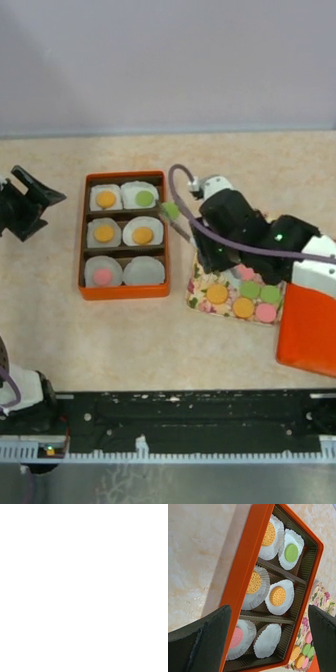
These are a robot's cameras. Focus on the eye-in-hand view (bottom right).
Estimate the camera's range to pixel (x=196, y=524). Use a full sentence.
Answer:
Measured from the camera, pixel (x=196, y=524) is 0.237 meters away.
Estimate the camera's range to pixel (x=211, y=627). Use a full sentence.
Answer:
Measured from the camera, pixel (x=211, y=627) is 0.103 meters away.
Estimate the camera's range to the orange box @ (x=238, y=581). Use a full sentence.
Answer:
Measured from the camera, the orange box @ (x=238, y=581) is 0.260 meters away.
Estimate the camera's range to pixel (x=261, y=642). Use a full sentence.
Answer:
Measured from the camera, pixel (x=261, y=642) is 0.358 meters away.
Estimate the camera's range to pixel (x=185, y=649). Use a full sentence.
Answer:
Measured from the camera, pixel (x=185, y=649) is 0.075 meters away.
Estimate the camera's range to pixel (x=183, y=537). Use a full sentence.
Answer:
Measured from the camera, pixel (x=183, y=537) is 0.230 meters away.
